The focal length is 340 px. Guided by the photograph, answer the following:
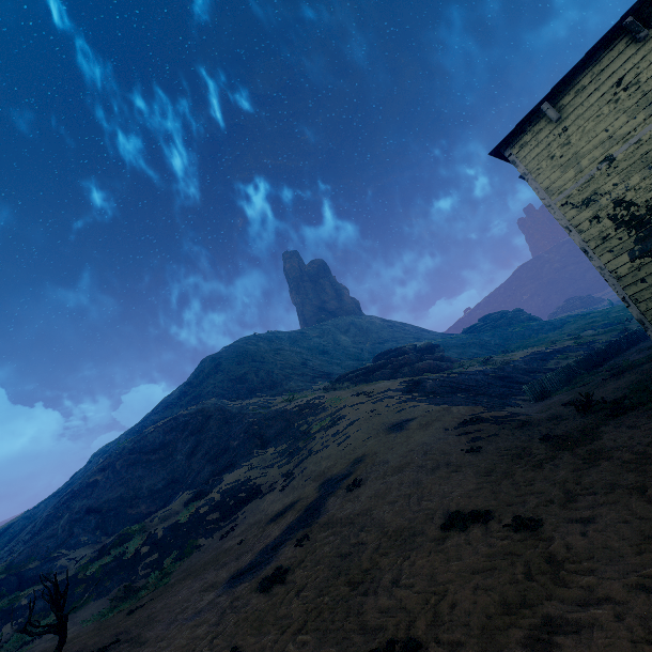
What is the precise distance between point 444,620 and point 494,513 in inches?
99.7

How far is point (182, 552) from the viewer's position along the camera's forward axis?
48.1 ft

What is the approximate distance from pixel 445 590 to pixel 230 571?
7323 millimetres

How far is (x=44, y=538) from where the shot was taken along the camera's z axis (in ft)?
74.8

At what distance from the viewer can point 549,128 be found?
27.0ft

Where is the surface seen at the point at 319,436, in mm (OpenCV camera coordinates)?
(-372, 6043, 18622)

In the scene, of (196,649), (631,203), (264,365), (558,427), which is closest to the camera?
(196,649)

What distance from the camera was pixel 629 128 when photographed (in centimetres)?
715

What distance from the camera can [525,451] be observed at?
26.9ft

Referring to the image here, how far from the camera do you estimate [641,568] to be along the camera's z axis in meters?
2.86

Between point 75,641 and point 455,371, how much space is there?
2741 cm

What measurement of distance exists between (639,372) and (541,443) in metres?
7.47

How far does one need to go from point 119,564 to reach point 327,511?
43.8 ft

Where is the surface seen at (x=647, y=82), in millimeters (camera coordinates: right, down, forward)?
(6499, -4913, 6874)

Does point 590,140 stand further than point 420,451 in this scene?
No

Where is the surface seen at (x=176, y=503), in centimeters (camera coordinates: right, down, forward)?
(-882, 1055, 2030)

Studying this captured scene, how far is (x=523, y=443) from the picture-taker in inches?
359

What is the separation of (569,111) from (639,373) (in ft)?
32.2

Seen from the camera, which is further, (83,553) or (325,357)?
(325,357)

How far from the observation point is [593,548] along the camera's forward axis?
3397mm

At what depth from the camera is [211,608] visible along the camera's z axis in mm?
6872

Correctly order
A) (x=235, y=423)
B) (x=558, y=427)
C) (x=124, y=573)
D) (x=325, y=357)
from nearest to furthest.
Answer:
1. (x=558, y=427)
2. (x=124, y=573)
3. (x=235, y=423)
4. (x=325, y=357)

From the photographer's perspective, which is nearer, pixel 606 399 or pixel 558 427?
pixel 558 427
